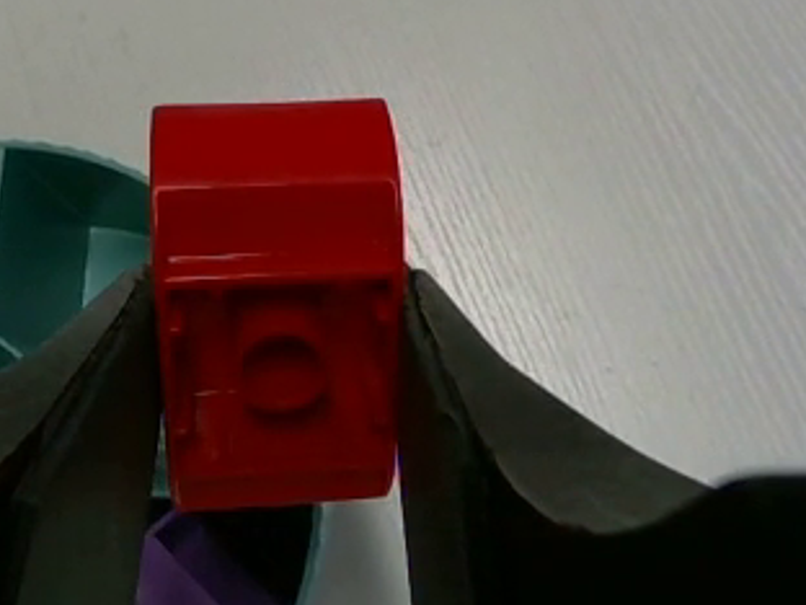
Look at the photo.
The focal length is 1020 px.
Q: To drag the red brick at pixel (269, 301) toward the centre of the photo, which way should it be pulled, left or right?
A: right
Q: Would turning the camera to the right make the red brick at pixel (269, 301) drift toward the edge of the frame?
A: yes
